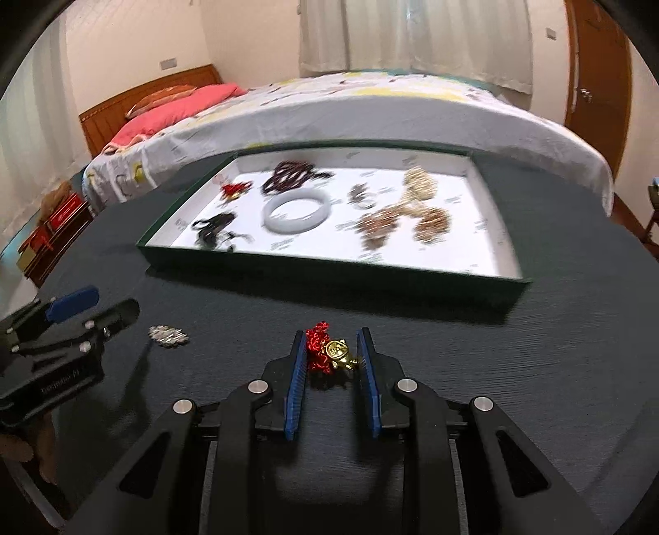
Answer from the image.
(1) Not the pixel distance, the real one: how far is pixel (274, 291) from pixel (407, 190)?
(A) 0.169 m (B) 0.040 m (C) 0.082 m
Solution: (A) 0.169 m
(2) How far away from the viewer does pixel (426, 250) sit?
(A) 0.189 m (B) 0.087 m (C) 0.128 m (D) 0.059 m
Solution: (A) 0.189 m
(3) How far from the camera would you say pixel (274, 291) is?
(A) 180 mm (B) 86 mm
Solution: (A) 180 mm
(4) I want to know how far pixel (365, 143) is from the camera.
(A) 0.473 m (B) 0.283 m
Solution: (B) 0.283 m
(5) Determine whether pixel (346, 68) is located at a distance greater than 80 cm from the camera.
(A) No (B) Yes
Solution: (B) Yes
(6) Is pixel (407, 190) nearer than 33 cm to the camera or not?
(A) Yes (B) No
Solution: (A) Yes
